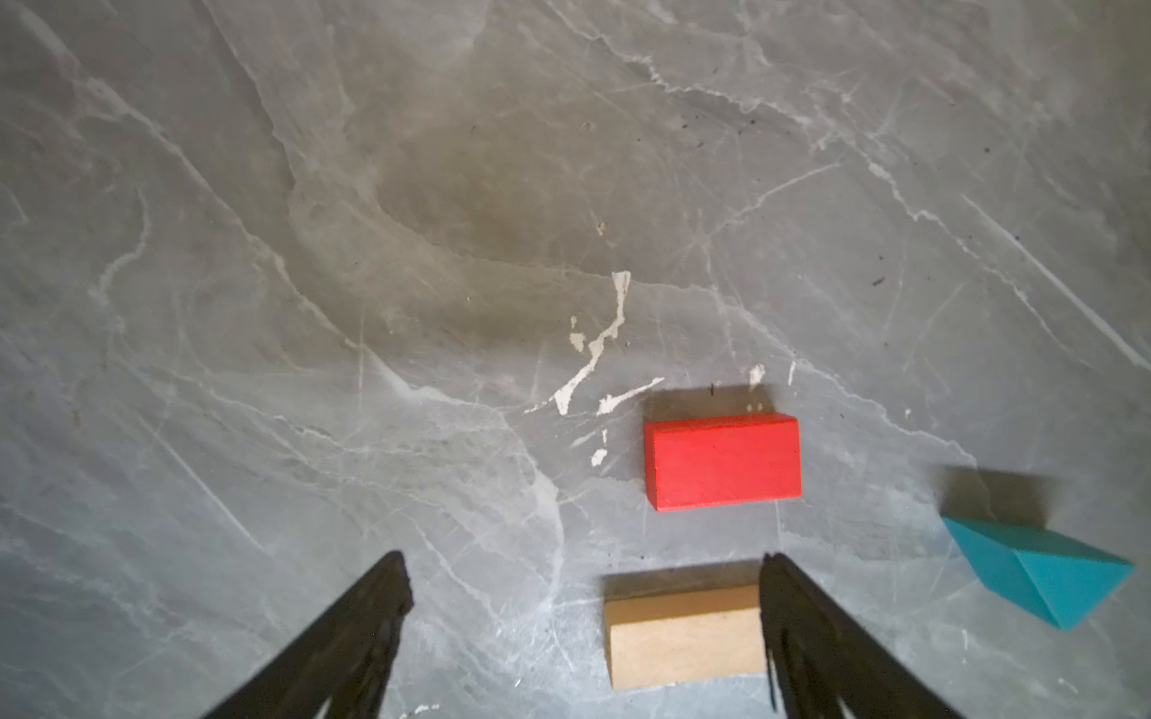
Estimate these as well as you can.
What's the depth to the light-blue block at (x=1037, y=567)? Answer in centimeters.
About 15.1 cm.
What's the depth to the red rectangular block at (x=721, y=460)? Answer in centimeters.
About 15.5 cm.
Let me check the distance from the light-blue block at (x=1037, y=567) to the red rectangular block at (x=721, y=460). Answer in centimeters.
About 12.4 cm.
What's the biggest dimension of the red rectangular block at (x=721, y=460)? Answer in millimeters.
About 61 mm.
